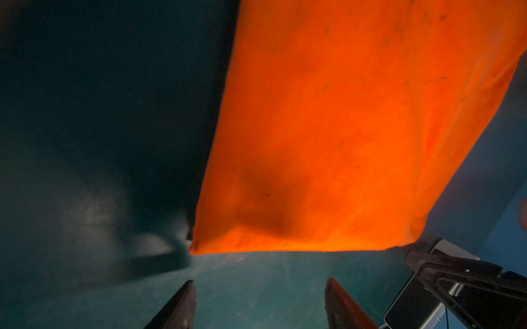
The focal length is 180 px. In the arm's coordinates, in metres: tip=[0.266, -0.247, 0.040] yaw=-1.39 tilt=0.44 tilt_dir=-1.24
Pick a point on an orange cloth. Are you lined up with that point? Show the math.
Orange cloth: at (366, 88)
Going straight down, the gripper lands at: (247, 256)
Error right in the picture ≈ 0.062 m
Error up in the picture ≈ 0.084 m
Picture right, in the arm's axes = (cos(yaw), sin(yaw)) = (cos(-1.39), sin(-1.39)) = (0.180, -0.984)
Picture up, in the arm's axes = (-sin(yaw), cos(yaw)) = (0.984, 0.180)
Move = error right · picture right + error up · picture up = 0.062 · (0.180, -0.984) + 0.084 · (0.984, 0.180) = (0.094, -0.046) m
New position = tip + move = (0.266, -0.247) + (0.094, -0.046) = (0.360, -0.293) m
Distance to move = √(0.094² + (-0.046)²) = 0.105 m
Lined up (within 0.02 m)? 0.105 ≥ 0.02, so no
